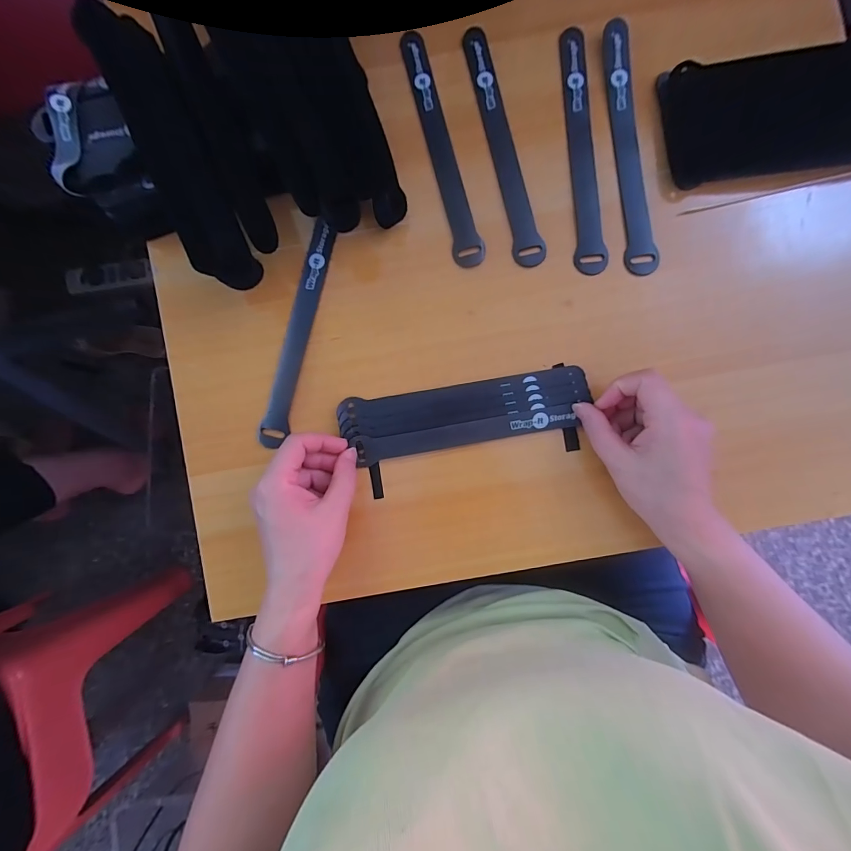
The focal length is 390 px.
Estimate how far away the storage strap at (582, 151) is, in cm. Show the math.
Edges: (574, 28), (592, 275)
Actual size ≈ 20.6 cm
Apparent size = √((592 - 574)² + (275 - 28)²) = 248 px
Distance from the camera = focal length · actual size / apparent size = 390 · 20.6 / 248 = 32.4 cm
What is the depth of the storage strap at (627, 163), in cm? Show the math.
Edges: (615, 18), (643, 275)
Actual size ≈ 21.3 cm
Apparent size = √((643 - 615)² + (275 - 18)²) = 259 px
Distance from the camera = focal length · actual size / apparent size = 390 · 21.3 / 259 = 32.1 cm
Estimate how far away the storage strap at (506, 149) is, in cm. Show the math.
Edges: (475, 27), (533, 267)
Actual size ≈ 20.7 cm
Apparent size = √((533 - 475)² + (267 - 27)²) = 247 px
Distance from the camera = focal length · actual size / apparent size = 390 · 20.7 / 247 = 32.7 cm
